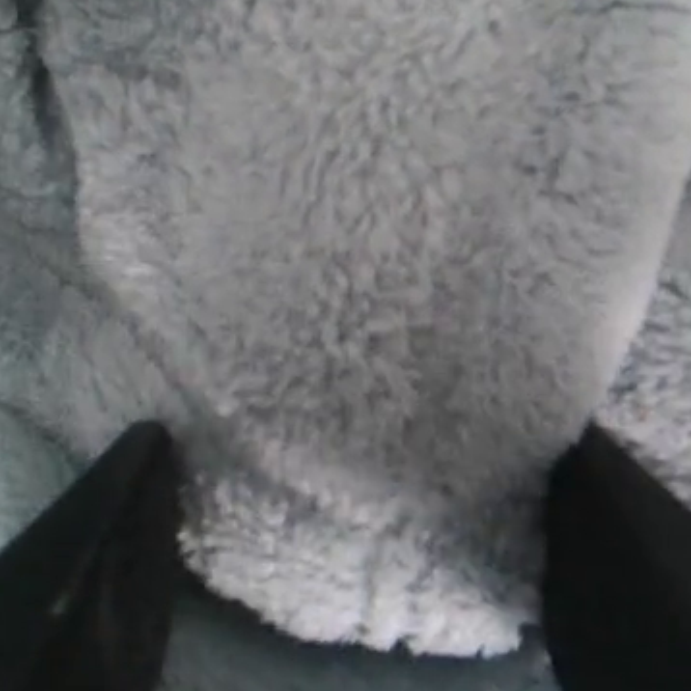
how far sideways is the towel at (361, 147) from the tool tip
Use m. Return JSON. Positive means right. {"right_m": 0.001}
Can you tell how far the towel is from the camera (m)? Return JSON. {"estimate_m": 0.103}
